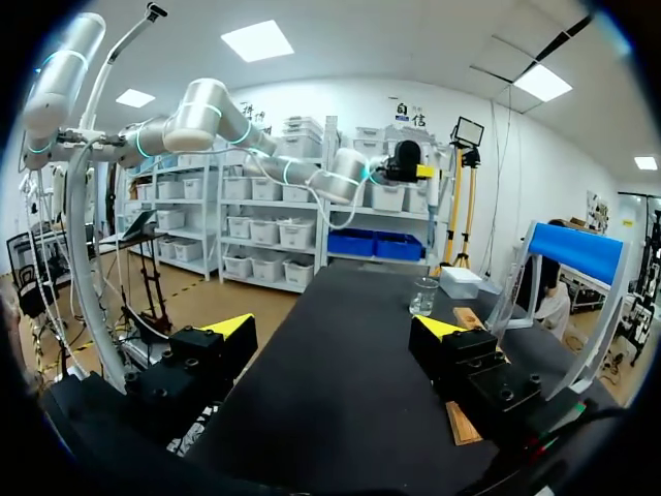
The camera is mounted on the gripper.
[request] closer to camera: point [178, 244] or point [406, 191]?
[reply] Point [406, 191] is closer to the camera.
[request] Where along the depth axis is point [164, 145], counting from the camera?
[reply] About 0.4 m from the camera.
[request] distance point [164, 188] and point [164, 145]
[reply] Somewhere around 2.7 m.
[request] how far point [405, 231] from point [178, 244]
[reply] Somewhere around 3.0 m.
